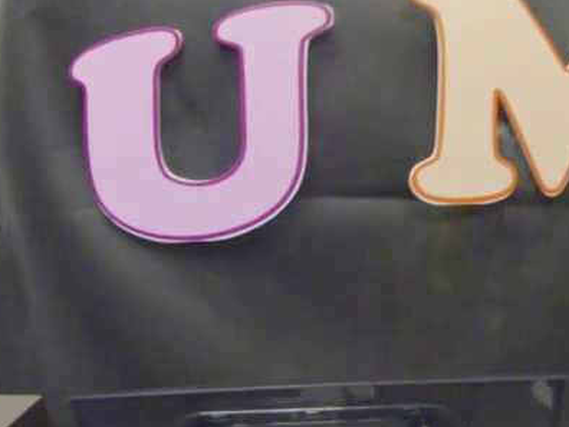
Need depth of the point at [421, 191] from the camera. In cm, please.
Around 49.4 centimeters.
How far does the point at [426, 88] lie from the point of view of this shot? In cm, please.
Around 48.9 centimeters.
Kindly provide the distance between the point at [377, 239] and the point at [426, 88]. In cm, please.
Around 20.1 centimeters.
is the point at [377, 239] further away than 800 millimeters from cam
No.
